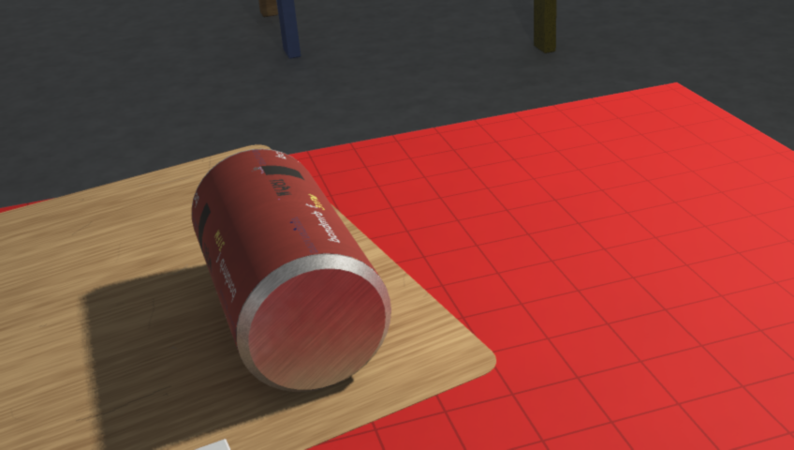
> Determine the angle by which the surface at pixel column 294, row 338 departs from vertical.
0°.
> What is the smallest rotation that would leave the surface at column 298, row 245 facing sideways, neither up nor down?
89°.
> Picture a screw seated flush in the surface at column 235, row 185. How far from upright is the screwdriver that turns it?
21°.
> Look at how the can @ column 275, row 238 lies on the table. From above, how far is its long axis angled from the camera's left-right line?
70°.
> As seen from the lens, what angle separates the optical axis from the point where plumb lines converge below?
61°.
